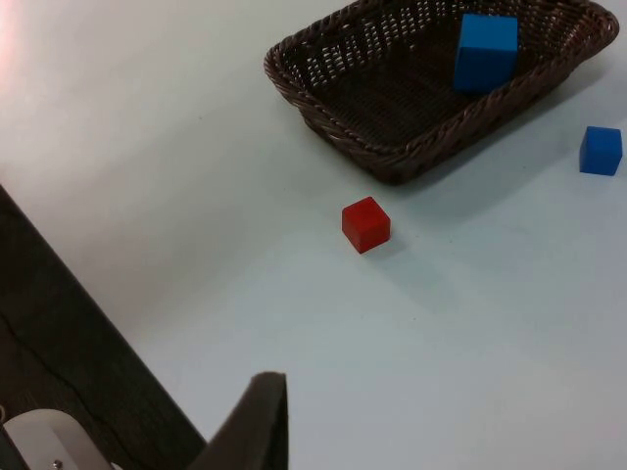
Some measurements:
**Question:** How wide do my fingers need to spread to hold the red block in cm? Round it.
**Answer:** approximately 4 centimeters

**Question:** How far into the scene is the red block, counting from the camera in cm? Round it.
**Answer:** approximately 47 centimeters

